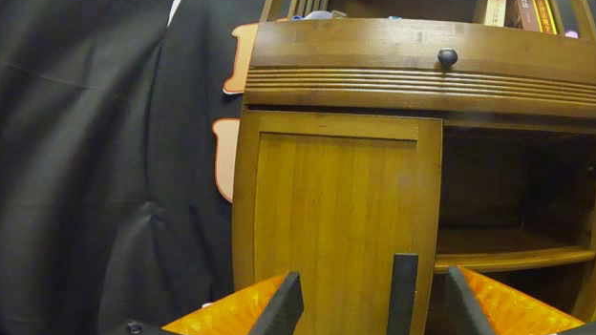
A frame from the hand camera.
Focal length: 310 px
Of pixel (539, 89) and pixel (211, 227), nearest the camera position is pixel (539, 89).
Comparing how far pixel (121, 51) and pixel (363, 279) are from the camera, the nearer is pixel (363, 279).
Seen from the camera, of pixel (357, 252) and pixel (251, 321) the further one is pixel (357, 252).
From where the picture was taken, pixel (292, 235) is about 40.8 cm away.
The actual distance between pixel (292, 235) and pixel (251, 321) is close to 30.0 cm.
